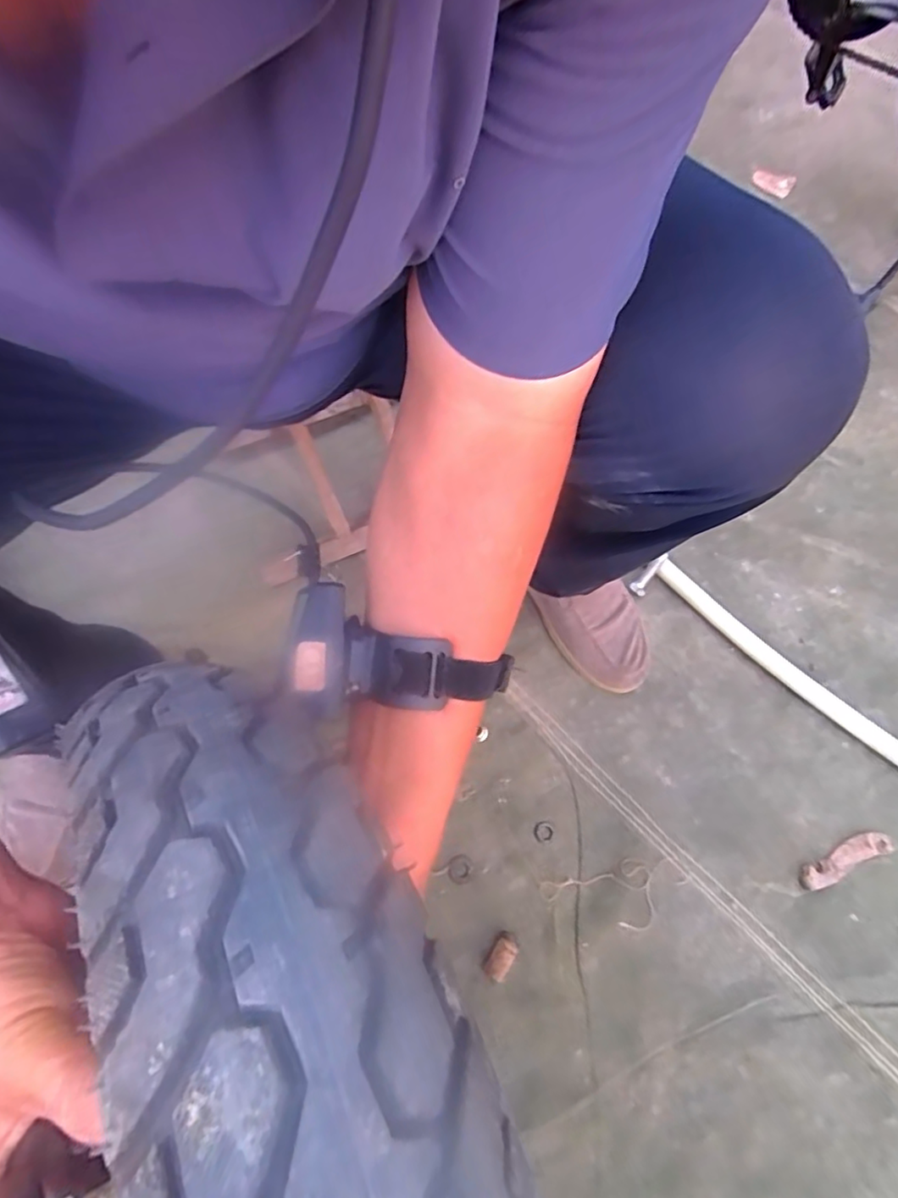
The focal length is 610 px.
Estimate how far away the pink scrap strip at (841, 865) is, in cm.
57.3
